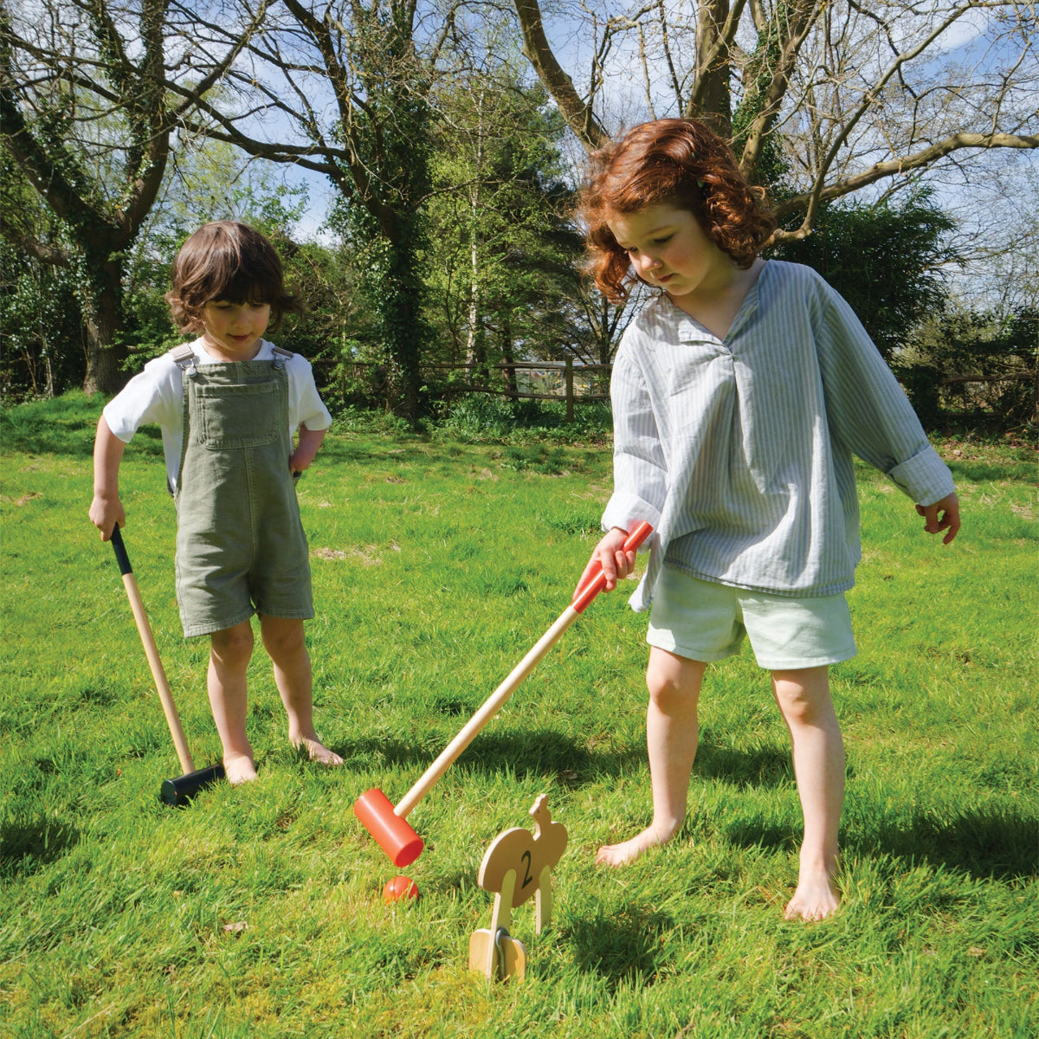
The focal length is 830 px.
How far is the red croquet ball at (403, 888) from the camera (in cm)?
217.2
